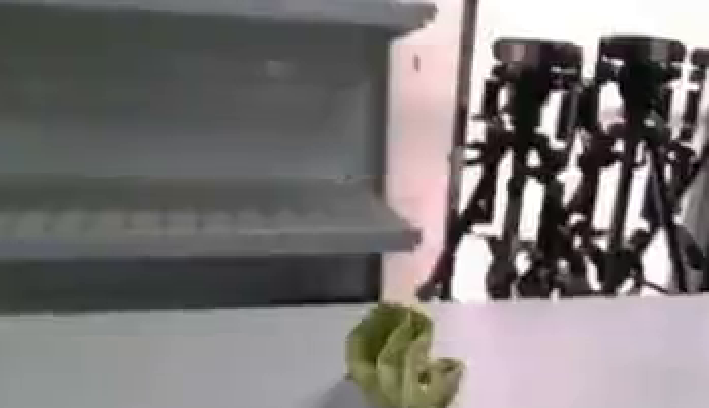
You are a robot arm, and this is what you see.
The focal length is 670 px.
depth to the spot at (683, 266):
149 cm.
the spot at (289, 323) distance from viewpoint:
58 cm.
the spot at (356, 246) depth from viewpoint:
112 cm.
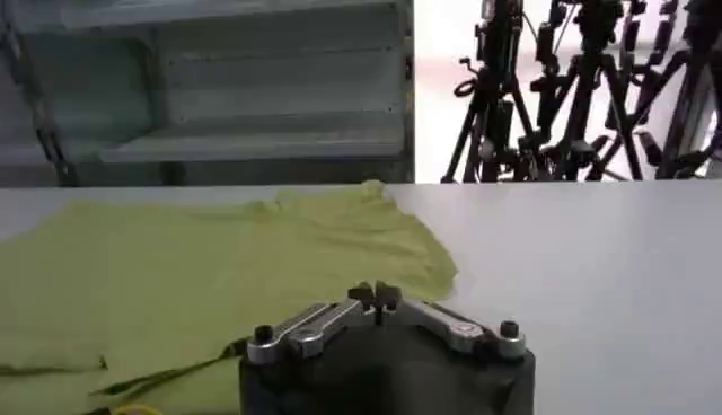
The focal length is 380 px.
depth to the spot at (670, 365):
23 cm.
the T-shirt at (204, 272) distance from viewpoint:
36 cm.
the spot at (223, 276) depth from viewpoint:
35 cm.
